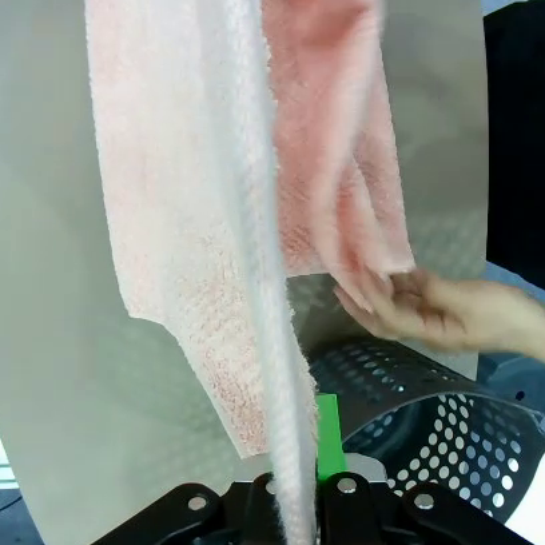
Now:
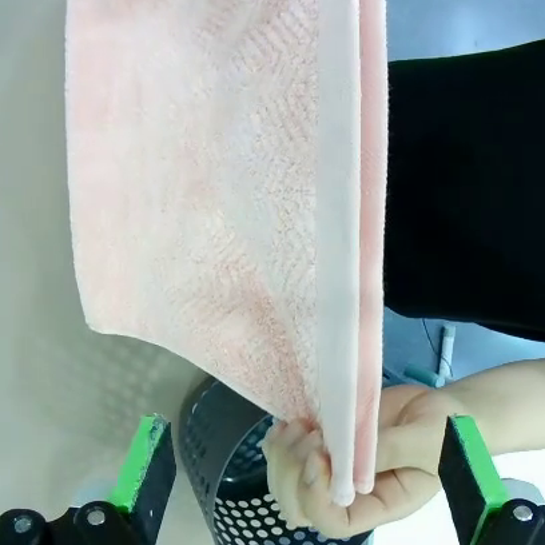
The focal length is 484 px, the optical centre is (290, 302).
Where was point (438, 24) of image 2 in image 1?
out of view
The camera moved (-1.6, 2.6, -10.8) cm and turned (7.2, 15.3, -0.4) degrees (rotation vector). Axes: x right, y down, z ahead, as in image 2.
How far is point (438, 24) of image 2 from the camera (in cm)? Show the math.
Match in image 1: out of view, so can't triangulate
Depth by eye ~ 179.5 cm
